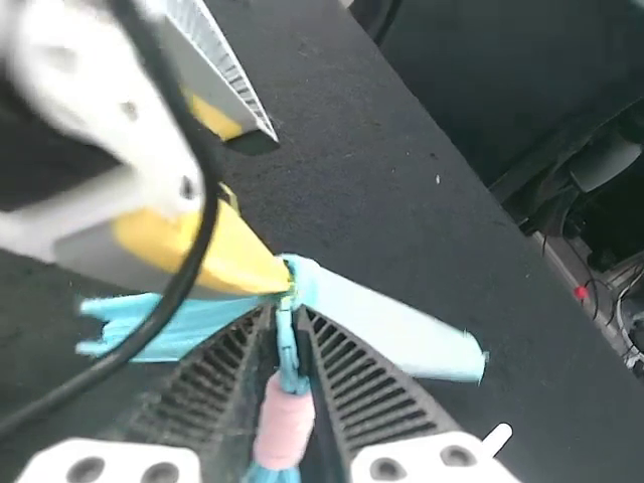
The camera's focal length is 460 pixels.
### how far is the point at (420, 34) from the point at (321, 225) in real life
roughly 39.2 centimetres

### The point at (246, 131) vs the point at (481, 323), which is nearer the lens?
The point at (246, 131) is closest.

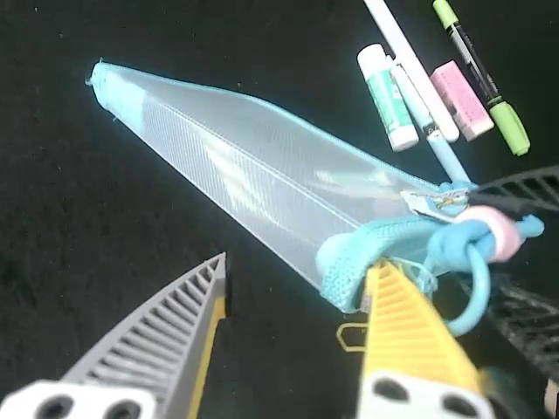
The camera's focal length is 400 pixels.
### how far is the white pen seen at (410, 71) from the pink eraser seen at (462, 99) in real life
roughly 3.9 centimetres

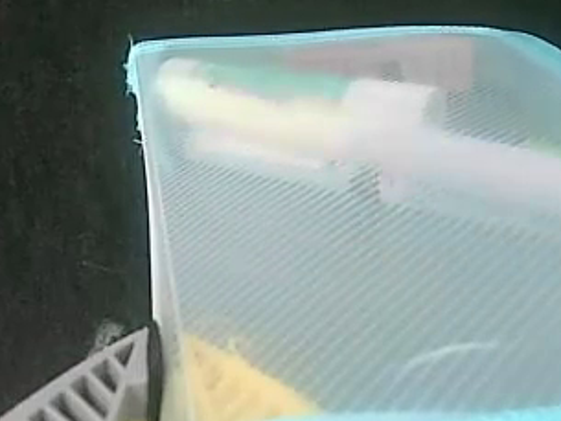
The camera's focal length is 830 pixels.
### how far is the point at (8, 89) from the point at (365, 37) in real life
roughly 11.9 centimetres

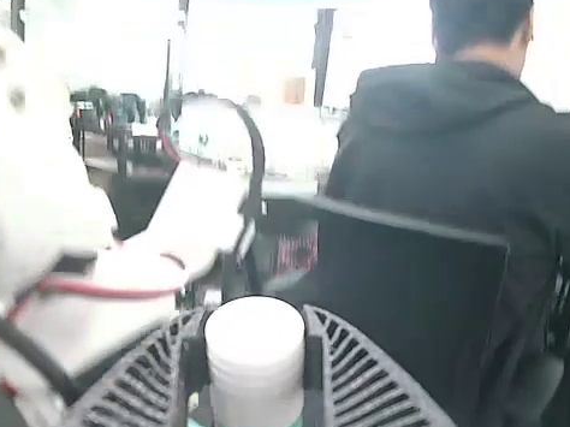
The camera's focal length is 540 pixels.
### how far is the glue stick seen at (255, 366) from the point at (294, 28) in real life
roughly 315.3 centimetres

